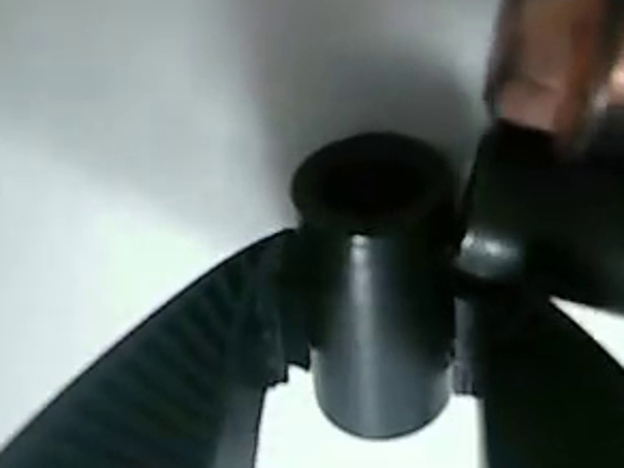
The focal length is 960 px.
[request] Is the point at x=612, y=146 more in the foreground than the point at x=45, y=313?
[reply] Yes
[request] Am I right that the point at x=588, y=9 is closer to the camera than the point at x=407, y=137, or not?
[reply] Yes
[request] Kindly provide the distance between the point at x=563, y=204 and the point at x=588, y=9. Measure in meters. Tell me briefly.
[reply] Between the point at x=563, y=204 and the point at x=588, y=9, the distance is 0.021 m.
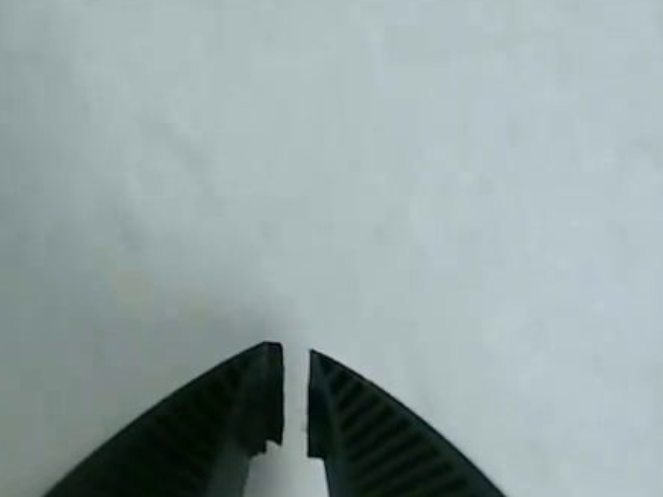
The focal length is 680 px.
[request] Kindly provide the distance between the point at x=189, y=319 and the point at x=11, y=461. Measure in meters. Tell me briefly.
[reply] Between the point at x=189, y=319 and the point at x=11, y=461, the distance is 0.044 m.
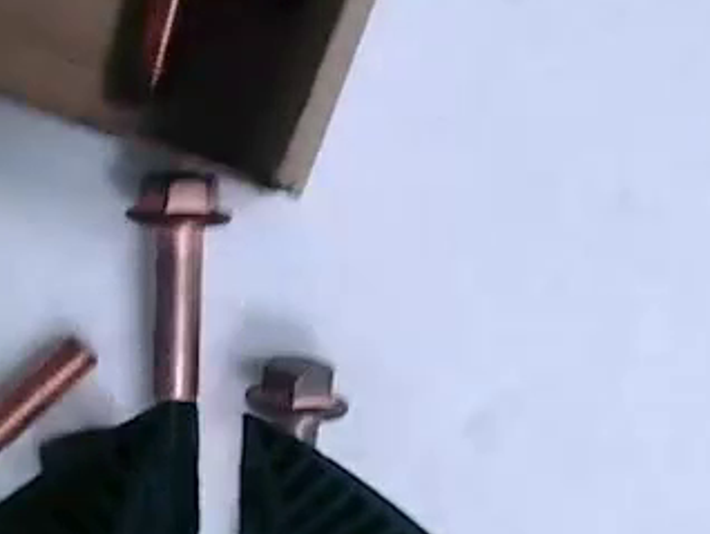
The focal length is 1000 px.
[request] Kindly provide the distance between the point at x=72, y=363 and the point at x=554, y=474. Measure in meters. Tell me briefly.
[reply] Between the point at x=72, y=363 and the point at x=554, y=474, the distance is 0.103 m.
